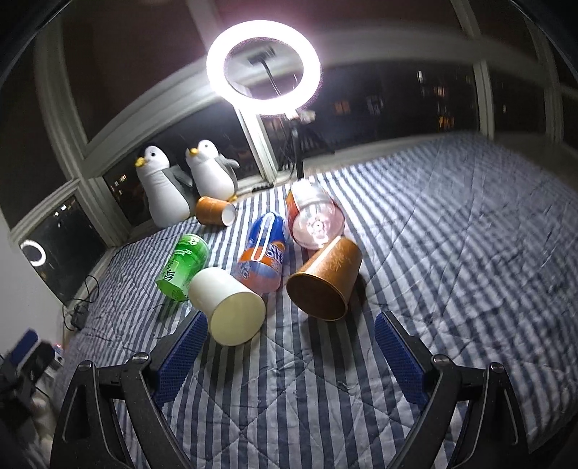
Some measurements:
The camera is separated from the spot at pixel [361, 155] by 622 millimeters.
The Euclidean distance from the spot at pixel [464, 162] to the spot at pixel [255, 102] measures 533 millimeters.
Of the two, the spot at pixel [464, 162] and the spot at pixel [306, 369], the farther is the spot at pixel [464, 162].
